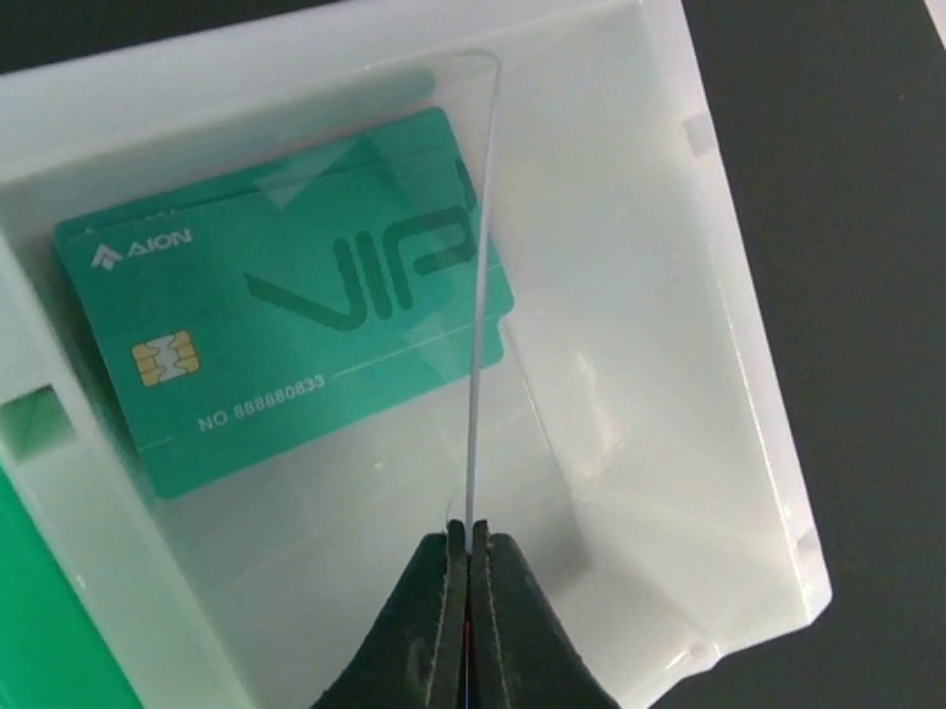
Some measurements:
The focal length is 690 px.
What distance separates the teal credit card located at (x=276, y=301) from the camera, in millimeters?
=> About 151 millimeters
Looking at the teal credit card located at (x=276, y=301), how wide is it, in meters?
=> About 0.061 meters
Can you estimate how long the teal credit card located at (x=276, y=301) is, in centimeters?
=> About 9.0 centimeters
